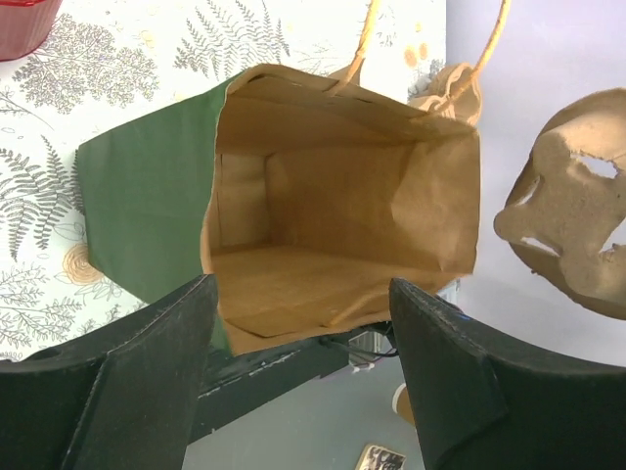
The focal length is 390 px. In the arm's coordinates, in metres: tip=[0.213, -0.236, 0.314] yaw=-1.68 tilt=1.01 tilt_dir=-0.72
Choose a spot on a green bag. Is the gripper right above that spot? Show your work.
Green bag: pixel (296, 191)
Going straight down, the gripper lands at: (96, 230)
Gap right in the picture ~ 0.187 m
Gap up in the picture ~ 0.039 m
Picture right, in the arm's axes = (cos(yaw), sin(yaw)) = (cos(-1.68), sin(-1.68)) = (-0.109, -0.994)
Picture up, in the arm's axes = (-sin(yaw), cos(yaw)) = (0.994, -0.109)
Move = gap right * picture right + gap up * picture up = 0.187 * (-0.109, -0.994) + 0.039 * (0.994, -0.109) = (0.018, -0.190) m
Goal = tip + move = (0.213, -0.236) + (0.018, -0.190) = (0.231, -0.426) m
Distance to move = sqrt(0.018**2 + (-0.190)**2) = 0.191 m
Lined up (within 0.02 m)? 0.191 >= 0.02, so no
